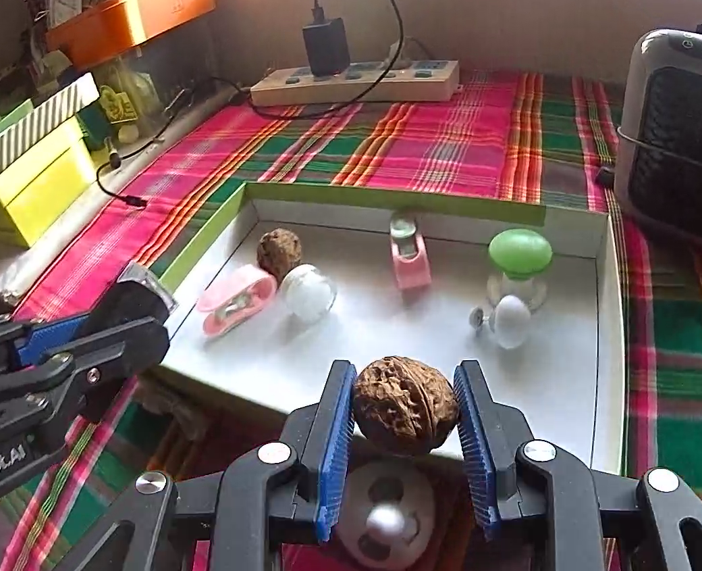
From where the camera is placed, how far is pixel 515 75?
0.440 meters

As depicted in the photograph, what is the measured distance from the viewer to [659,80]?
0.160 meters

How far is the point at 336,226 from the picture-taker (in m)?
0.282

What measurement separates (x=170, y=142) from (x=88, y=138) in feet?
0.625

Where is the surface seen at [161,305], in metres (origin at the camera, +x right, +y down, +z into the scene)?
(-0.078, 0.009, 0.158)

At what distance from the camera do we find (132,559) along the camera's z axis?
0.170 ft

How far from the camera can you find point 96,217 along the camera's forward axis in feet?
1.283

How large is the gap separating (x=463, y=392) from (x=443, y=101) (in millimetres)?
383

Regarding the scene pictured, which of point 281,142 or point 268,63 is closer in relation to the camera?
point 281,142

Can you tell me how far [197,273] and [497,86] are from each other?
386 millimetres

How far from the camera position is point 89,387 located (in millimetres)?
118

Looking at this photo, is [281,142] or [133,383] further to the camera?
[281,142]

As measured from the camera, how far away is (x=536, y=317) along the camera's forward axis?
202 mm

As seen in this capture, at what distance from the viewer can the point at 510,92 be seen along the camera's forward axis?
405 millimetres

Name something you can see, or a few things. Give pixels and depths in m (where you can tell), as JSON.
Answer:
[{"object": "white round toy", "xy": [387, 515], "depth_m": 0.132}, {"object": "black charger", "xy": [325, 46], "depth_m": 0.433}, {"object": "brown walnut", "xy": [402, 402], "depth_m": 0.104}, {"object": "clear cap", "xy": [310, 292]}]

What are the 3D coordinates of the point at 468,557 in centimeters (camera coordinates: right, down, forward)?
(4.3, 10.9, 13.5)

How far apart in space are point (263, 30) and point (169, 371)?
0.548m

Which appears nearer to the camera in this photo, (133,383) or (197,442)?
(197,442)
